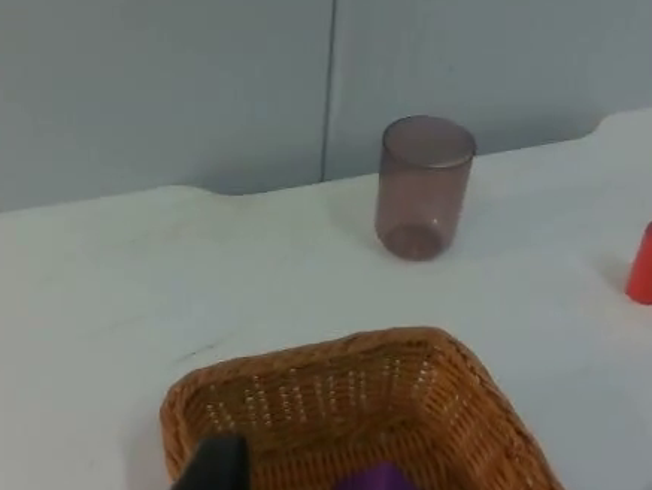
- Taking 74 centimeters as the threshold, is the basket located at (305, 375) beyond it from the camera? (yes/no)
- No
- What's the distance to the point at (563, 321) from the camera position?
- 70.8 centimeters
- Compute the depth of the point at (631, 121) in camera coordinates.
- 94.6 centimeters
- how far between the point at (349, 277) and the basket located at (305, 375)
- 17.0 centimeters
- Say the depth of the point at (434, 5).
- 78.3 centimeters
